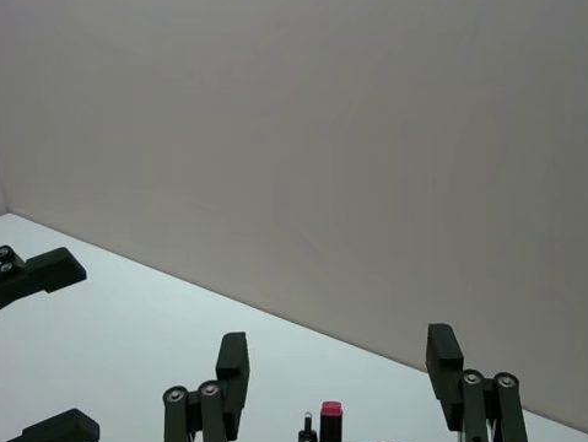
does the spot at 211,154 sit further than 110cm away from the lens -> no
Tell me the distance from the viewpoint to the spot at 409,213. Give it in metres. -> around 0.455m
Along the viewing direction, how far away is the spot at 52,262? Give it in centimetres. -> around 22.5cm
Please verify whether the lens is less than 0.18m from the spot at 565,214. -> no
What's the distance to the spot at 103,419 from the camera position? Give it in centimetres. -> around 48.5cm
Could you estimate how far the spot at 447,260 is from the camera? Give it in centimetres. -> around 45.3cm
